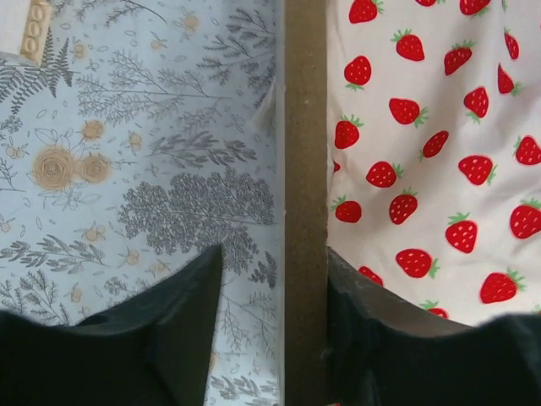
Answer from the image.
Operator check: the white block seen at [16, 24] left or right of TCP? left
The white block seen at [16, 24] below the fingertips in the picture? no
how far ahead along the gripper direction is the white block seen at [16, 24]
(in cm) 26.3 centimeters
